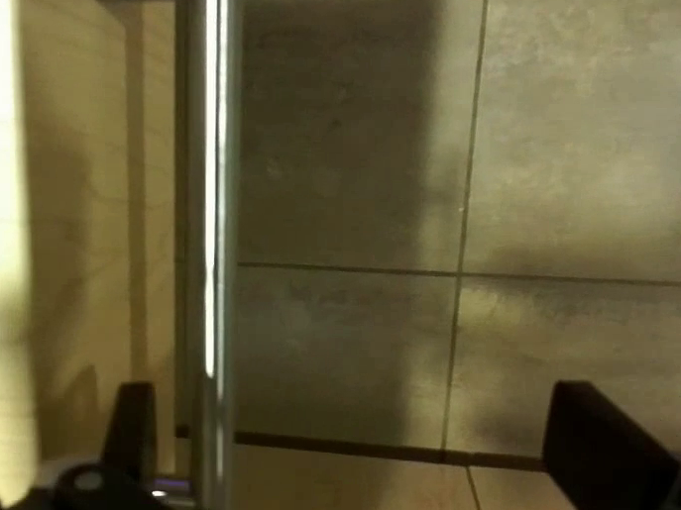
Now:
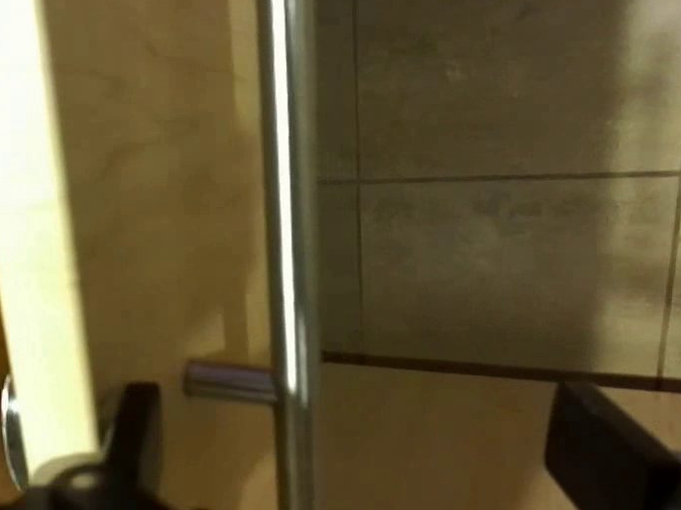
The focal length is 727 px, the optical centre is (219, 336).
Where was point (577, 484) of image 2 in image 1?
on the gripper
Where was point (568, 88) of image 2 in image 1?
[370, 195]
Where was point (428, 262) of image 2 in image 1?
[249, 341]
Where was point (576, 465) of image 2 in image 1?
on the gripper
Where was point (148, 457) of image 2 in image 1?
on the gripper
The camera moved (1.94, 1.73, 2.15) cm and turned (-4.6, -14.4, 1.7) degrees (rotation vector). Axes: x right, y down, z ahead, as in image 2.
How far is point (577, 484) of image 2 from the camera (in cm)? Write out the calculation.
In image 1: it moves with the camera, so can't triangulate
Depth by eye ≈ 14.8 cm
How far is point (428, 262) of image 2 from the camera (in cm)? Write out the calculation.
In image 1: (249, 341)
Lens distortion: small
With the camera's turn undone = (249, 341) rotated by (4.6, 14.4, -1.7) degrees = (438, 277)
Parallax in y = 277 − 262 = 15 px
Pixels from centre = 277 − 336 = -59 px
Depth = (focal length × move down − pixels from centre × move ahead) ÷ parallax = (727 × 1.73 − (-59) × 2.15) ÷ 15 = (1257.71 − (-126.85)) ÷ 15 = 1384.56 ÷ 15 = 92.3 cm
